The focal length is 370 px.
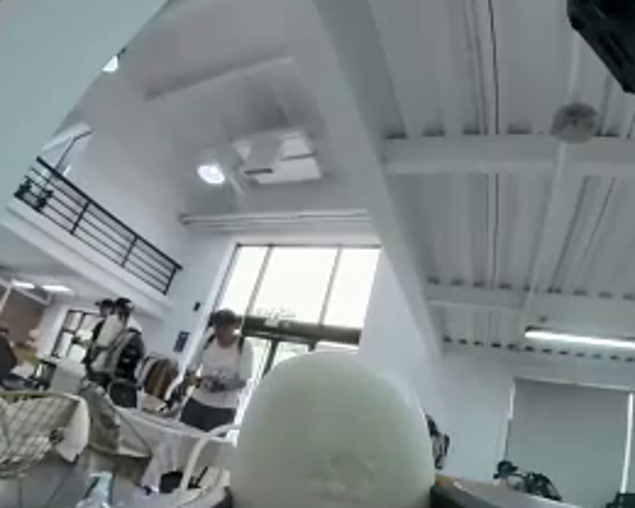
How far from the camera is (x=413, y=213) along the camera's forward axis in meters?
2.687

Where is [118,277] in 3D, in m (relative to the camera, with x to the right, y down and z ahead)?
(-3.383, 0.329, 5.863)

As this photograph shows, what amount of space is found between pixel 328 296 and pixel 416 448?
6319mm

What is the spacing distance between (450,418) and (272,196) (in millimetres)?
4861

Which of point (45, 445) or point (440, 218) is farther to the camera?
point (440, 218)

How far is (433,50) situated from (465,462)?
4.550 metres

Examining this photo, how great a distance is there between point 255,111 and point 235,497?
260.51 inches

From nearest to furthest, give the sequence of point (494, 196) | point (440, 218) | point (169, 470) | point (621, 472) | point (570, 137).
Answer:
point (570, 137), point (169, 470), point (494, 196), point (440, 218), point (621, 472)

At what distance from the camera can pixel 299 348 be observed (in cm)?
603.1

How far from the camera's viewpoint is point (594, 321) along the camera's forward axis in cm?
308.1

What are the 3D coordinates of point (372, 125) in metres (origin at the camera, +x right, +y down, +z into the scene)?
(0.290, -0.691, 1.947)

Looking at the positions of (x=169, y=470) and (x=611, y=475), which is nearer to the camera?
(x=169, y=470)

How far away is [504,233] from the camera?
8.705ft

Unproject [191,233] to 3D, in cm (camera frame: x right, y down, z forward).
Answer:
(-258.4, -46.2, 745.3)

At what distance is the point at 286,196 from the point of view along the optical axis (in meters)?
6.760

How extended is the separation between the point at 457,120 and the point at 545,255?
51.64 inches

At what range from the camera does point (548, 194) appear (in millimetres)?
2185

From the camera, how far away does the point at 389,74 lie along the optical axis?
1.825 m

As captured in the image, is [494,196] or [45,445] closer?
[45,445]

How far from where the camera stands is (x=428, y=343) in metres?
4.410

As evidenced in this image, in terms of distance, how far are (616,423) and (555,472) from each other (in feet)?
3.484

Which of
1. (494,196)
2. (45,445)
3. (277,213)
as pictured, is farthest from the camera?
(277,213)

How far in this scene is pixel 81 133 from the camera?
5351 mm
